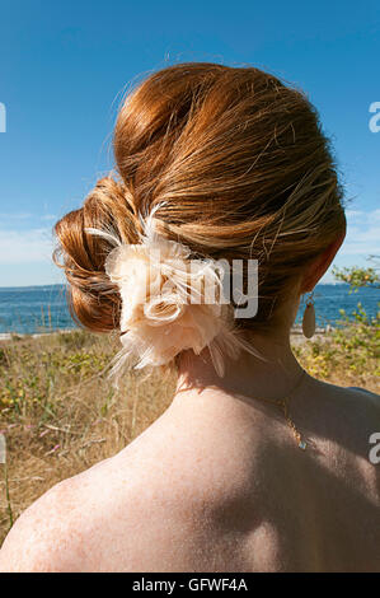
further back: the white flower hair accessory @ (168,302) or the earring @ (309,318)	The earring.
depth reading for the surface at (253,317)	50.8 cm.
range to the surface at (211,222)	47.8 cm.
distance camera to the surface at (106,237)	52.3 cm.
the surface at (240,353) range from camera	50.2 cm.
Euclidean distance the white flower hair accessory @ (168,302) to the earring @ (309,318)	19.5 cm.
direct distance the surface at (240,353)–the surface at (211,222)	10.4 cm.
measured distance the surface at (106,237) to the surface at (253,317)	13.4 cm.
